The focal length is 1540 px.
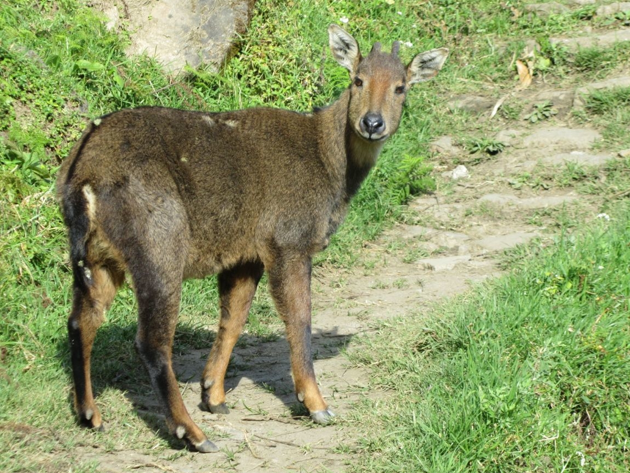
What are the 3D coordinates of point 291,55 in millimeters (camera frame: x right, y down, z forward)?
(-283, -2166, 18486)

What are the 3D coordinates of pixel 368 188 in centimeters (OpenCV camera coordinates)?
(63, -55, 1794)

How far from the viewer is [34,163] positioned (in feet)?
44.9

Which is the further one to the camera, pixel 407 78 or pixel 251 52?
pixel 251 52

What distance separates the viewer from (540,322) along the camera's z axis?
10772 millimetres

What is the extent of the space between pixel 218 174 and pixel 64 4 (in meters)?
6.51

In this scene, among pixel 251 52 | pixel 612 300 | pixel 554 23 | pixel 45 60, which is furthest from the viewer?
pixel 554 23

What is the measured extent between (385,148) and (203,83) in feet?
8.50

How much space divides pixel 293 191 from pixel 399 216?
6.81 meters

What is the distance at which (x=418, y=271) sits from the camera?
15976 millimetres

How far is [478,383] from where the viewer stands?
9.76 m

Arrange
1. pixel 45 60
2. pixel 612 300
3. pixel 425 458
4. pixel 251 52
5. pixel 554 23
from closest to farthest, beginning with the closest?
pixel 425 458 → pixel 612 300 → pixel 45 60 → pixel 251 52 → pixel 554 23

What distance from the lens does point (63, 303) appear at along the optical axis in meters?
12.6

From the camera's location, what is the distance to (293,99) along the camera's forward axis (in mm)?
18126

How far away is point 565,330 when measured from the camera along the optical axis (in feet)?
34.1

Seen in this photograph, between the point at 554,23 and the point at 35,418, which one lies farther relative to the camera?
the point at 554,23

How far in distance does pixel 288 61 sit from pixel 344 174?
262 inches

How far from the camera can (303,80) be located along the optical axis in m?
18.6

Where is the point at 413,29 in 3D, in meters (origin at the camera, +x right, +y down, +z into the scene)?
(1.42, -2.99, 22.24)

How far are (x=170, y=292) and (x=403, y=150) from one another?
9.69m

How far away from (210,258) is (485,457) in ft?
8.70

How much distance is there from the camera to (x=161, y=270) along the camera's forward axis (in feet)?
31.6
